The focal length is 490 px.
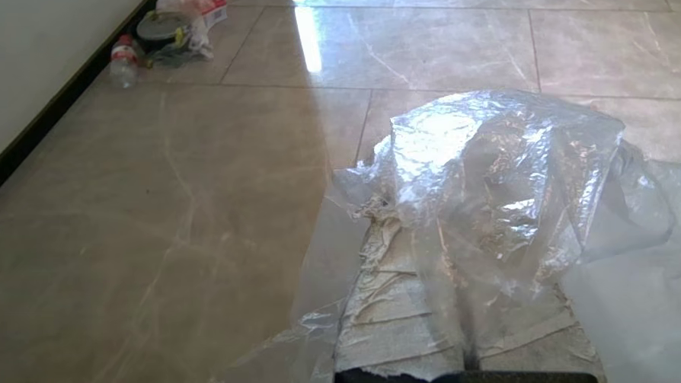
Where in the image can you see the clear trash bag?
(517,196)

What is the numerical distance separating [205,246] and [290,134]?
326 mm

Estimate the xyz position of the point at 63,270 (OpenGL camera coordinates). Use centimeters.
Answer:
(-50.6, -14.4, -97.3)

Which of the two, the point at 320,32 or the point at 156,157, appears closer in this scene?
the point at 156,157

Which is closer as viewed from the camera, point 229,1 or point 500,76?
point 500,76

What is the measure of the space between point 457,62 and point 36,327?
105.5 cm

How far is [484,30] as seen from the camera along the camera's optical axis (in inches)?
52.67

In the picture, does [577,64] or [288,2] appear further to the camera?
[288,2]

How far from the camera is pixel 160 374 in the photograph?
2.656ft

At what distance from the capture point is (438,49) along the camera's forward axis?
1300 millimetres

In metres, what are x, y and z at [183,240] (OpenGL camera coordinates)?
(-0.294, -0.091, -0.980)

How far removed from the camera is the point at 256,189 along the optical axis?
1.04 meters

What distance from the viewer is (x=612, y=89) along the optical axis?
1.11 m

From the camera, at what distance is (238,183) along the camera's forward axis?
3.490 ft

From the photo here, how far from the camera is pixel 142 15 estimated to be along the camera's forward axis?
62.18 inches

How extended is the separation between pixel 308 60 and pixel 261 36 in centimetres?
20.7

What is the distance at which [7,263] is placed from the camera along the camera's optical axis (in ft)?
3.29

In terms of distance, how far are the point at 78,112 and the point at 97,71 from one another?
16.2 cm
